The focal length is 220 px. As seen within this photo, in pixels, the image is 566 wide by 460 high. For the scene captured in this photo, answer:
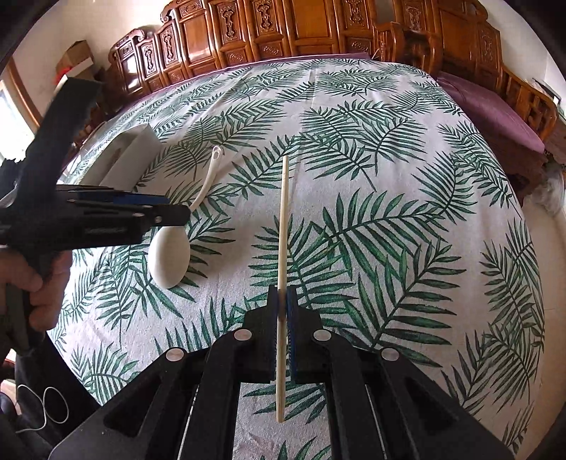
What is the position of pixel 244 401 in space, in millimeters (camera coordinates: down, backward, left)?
(115, -121, 26)

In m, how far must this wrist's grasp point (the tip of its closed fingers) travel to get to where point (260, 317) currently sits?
0.037

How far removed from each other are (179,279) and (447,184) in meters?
0.285

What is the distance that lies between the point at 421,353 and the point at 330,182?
17.2 centimetres

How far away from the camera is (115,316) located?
0.172m

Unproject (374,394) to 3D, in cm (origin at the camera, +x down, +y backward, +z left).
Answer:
(5.8, -6.1, -3.5)

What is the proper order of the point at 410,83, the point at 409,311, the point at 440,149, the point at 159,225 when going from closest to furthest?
the point at 409,311, the point at 159,225, the point at 440,149, the point at 410,83

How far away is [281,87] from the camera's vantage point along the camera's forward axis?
0.360 metres

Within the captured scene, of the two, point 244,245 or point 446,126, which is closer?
point 244,245

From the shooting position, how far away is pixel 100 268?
210 millimetres

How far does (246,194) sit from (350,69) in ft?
1.446

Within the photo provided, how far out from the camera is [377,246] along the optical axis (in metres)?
0.164

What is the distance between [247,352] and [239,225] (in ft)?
0.458

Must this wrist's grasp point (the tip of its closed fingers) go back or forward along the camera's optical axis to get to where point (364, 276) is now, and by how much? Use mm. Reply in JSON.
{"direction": "forward", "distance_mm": 25}

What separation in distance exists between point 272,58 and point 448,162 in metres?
1.210

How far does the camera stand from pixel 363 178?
0.664ft

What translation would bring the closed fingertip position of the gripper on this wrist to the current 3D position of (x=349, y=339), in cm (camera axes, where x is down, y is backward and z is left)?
(3.2, -0.4, -4.5)

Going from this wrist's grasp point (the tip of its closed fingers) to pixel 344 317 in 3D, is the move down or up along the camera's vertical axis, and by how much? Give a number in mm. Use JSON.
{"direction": "down", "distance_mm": 19}

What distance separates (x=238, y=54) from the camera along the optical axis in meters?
0.932

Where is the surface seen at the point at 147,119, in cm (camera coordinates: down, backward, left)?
(-33.8, -46.0, 37.9)

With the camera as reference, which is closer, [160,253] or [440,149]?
[160,253]

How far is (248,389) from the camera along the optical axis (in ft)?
0.413

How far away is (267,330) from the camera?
85mm

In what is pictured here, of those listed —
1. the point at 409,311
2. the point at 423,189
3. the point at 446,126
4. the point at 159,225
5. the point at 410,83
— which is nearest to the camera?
the point at 409,311

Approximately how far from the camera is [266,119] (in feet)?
0.962

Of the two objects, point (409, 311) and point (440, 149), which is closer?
point (409, 311)

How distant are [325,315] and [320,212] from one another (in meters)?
0.090
